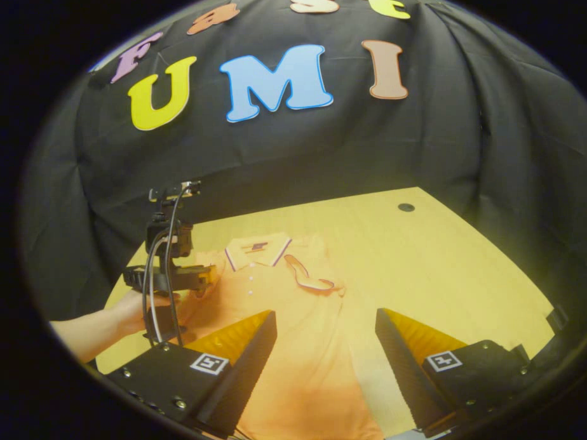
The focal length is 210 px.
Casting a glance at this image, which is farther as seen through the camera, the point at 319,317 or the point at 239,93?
the point at 239,93

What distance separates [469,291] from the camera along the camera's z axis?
0.261 metres

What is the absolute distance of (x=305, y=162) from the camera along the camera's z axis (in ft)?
2.140

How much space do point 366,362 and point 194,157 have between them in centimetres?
79.6

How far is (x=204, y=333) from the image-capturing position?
0.305m

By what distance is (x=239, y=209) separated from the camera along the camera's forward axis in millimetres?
735

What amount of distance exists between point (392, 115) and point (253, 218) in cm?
62.8

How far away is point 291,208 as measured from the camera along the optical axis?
2.263 feet

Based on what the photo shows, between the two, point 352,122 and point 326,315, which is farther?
point 352,122

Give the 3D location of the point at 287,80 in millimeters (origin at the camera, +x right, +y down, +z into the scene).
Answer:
(-43, -506, 505)

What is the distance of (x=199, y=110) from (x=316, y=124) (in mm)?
413

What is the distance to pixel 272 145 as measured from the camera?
625 mm

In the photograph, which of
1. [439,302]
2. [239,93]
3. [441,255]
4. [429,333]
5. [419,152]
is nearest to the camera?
[429,333]

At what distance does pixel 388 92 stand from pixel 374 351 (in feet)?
2.613

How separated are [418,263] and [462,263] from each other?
0.379ft

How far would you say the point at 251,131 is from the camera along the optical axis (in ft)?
1.969

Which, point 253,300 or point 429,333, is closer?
point 429,333

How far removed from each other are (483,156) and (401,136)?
1.250 ft

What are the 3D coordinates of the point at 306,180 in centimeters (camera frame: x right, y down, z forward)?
(4.2, -15.6, 68.3)

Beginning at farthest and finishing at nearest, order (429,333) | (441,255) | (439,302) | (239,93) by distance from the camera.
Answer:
(239,93)
(441,255)
(439,302)
(429,333)

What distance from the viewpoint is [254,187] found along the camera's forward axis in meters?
0.697

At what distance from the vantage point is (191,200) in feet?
2.332

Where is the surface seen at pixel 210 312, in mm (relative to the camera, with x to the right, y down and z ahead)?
(-179, 210, 352)
